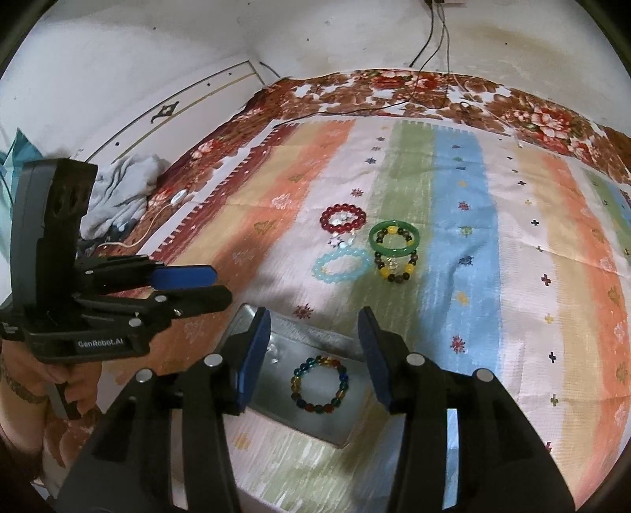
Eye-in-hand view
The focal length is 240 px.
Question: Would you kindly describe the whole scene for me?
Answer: A striped cloth with small printed shapes is spread over a floral-patterned covering, next to pale walls. A group of bracelets and bangles lies near the middle of the cloth, and a multicoloured beaded bracelet sits in a shallow grey tray closer to the camera. Black gripper jaws reach in from the bottom, and a person's hand holds a similar device on the left.

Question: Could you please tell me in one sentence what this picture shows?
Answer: A black gripper is held over a cloth-covered surface with several beaded bracelets on it, while a hand holds another black gripper device at the left.

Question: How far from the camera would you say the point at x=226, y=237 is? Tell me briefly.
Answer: 41.2 cm, roughly.

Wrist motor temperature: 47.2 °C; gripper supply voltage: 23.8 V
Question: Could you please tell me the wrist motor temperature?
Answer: The wrist motor temperature is 47.2 °C.

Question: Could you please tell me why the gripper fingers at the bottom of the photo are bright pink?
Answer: They're actually black, with blue inner pads.

